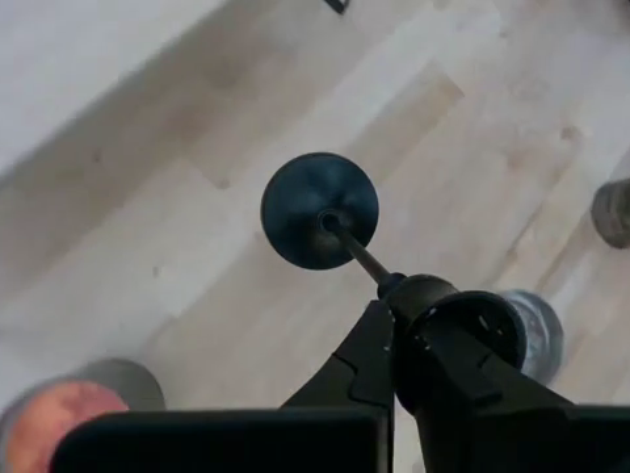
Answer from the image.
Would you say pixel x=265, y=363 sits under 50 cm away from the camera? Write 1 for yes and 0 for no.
1
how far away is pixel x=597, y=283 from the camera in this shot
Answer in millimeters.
433 mm.
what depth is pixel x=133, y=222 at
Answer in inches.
13.8 in.
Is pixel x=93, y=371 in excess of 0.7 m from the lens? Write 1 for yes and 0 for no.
0
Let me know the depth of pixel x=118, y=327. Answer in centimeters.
33.6 cm.
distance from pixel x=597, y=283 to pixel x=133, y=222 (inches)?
18.2 in.
